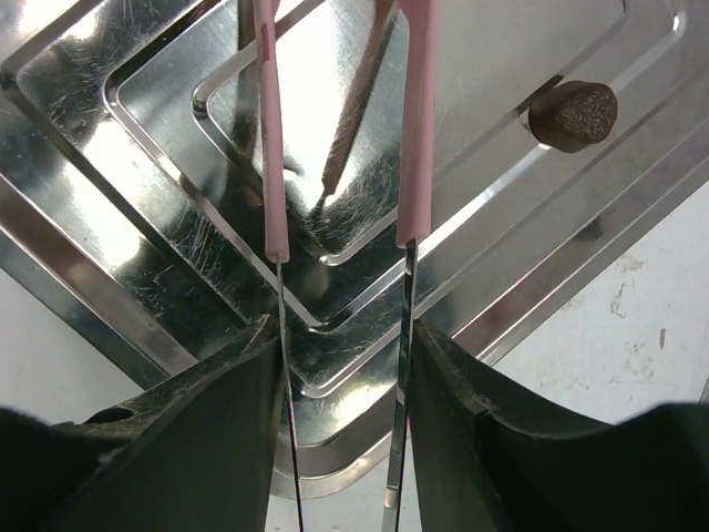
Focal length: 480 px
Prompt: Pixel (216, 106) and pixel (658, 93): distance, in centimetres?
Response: 20.2 centimetres

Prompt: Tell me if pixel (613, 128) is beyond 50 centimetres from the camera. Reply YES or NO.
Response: NO

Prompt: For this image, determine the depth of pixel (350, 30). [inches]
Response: 7.3 inches

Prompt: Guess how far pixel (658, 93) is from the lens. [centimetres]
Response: 22.5 centimetres

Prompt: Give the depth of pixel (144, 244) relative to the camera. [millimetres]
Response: 186 millimetres

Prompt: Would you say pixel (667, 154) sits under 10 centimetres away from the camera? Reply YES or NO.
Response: NO

